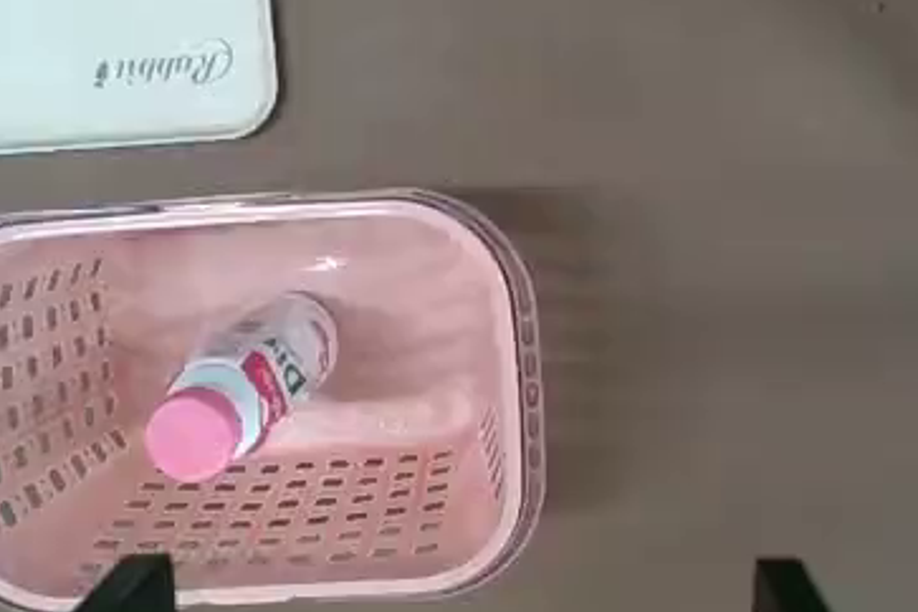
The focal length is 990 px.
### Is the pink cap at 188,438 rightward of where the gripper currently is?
No

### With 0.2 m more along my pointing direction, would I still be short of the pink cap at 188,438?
Yes

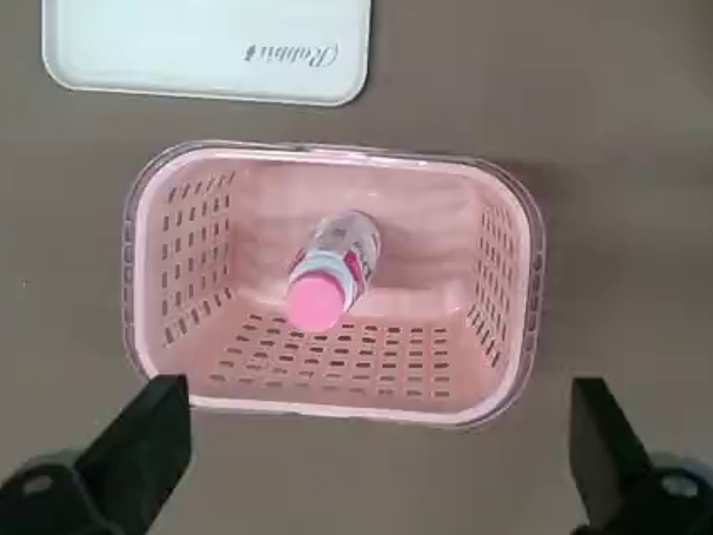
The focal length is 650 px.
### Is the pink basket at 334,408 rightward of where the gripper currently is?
No

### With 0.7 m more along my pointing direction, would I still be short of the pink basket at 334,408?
No

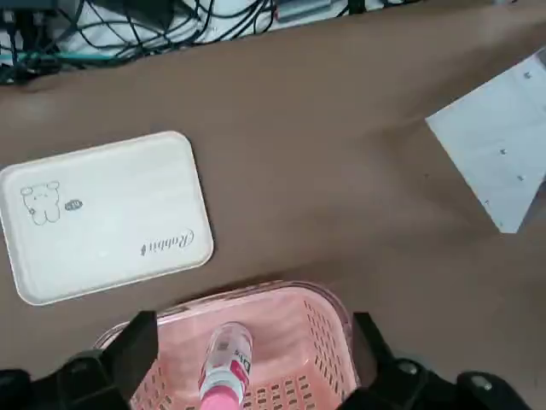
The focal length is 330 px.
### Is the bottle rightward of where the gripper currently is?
No

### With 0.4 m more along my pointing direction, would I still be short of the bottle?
No

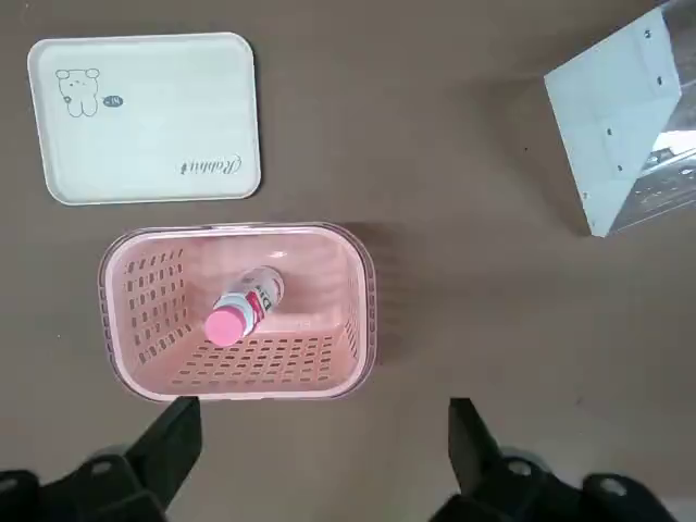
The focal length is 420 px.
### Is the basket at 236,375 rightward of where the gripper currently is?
No

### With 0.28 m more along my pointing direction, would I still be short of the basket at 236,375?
Yes

